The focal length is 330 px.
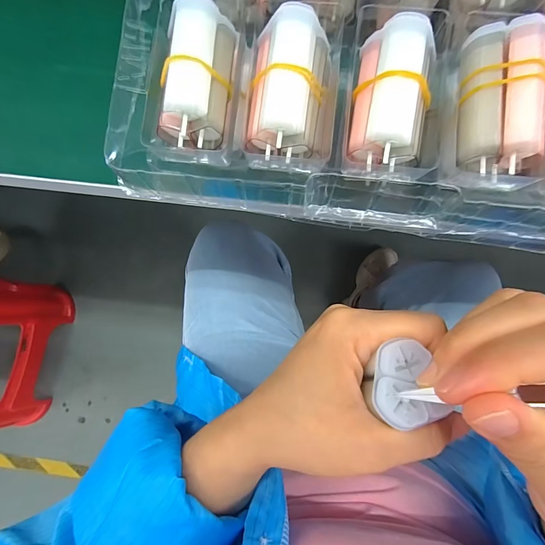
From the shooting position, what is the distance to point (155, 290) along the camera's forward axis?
3.050ft

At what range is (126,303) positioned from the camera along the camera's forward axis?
2.981 feet

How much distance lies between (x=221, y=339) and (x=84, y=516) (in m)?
0.214

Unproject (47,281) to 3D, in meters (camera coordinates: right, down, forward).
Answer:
(-0.597, 0.025, 0.865)

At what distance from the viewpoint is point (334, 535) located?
0.177m

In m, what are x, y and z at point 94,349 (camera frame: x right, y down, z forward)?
(-0.475, 0.205, 0.869)

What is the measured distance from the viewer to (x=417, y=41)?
0.168 meters

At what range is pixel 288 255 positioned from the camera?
0.891 meters

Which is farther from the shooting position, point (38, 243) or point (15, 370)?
point (38, 243)

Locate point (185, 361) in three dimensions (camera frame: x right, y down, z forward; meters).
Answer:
(-0.104, 0.106, 0.390)

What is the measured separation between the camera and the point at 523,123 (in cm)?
16.1

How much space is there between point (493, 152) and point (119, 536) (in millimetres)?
274

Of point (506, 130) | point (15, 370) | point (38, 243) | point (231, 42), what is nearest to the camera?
point (506, 130)

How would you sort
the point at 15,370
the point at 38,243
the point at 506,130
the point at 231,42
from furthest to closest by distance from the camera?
the point at 38,243 > the point at 15,370 > the point at 231,42 > the point at 506,130

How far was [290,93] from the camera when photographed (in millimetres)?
170

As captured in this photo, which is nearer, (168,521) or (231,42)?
(168,521)

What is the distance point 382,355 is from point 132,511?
157 millimetres

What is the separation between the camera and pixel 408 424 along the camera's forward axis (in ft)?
0.438

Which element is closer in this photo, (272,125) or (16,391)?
(272,125)

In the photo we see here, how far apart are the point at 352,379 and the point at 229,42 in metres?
0.187

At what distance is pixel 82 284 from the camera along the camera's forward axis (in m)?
0.897

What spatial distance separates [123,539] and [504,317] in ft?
0.697

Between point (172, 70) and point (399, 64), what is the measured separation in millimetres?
114
